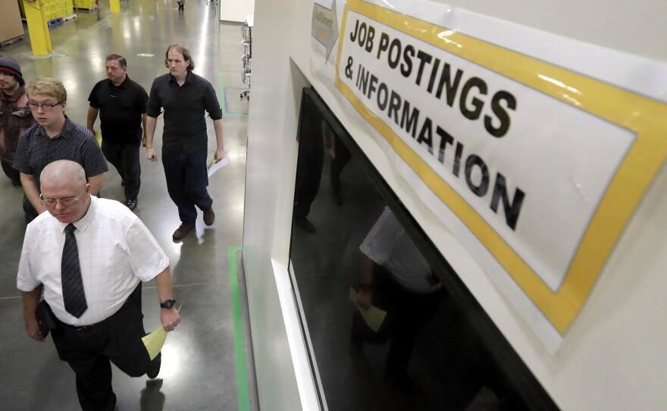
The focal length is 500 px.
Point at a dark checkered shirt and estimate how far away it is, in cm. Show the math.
Pixel: (58, 150)
Edge pixels: (16, 151), (101, 150)
Size in pixels = √((101 − 16)² + (151 − 150)²) = 85 px
Actual size ≈ 45.8 cm
Distance = focal length × actual size / size in pixels = 500 × 45.8 / 85 = 269.4 cm
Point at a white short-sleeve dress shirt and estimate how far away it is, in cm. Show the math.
Pixel: (98, 259)
Edge pixels: (18, 270), (161, 249)
Size in pixels = √((161 − 18)² + (270 − 249)²) = 145 px
Actual size ≈ 61.2 cm
Distance = focal length × actual size / size in pixels = 500 × 61.2 / 145 = 211.0 cm
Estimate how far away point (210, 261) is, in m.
3.768
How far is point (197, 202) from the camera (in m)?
3.887
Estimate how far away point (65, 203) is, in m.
1.931
